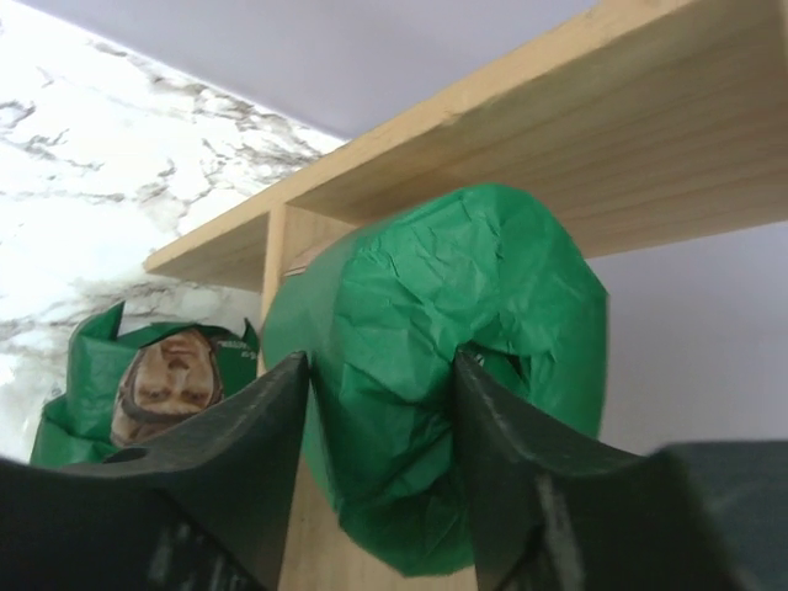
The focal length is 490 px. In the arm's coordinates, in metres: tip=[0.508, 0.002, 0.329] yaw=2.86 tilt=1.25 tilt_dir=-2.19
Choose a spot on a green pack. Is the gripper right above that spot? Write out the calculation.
Green pack: at (474, 270)
Going straight down, the gripper lands at: (377, 361)
Gap right in the image ~ 0.010 m
Gap up in the image ~ 0.024 m
Image right, in the arm's axes = (cos(yaw), sin(yaw)) = (cos(2.86), sin(2.86)) = (-0.961, 0.278)
Image up, in the arm's axes = (-sin(yaw), cos(yaw)) = (-0.278, -0.961)
Move = gap right * image right + gap up * image up = 0.010 * (-0.961, 0.278) + 0.024 * (-0.278, -0.961) = (-0.016, -0.020) m
Goal = tip + move = (0.508, 0.002) + (-0.016, -0.020) = (0.492, -0.018) m
Distance to move = sqrt((-0.016)**2 + (-0.020)**2) = 0.026 m
Lined up (within 0.02 m)? 0.026 >= 0.02, so no
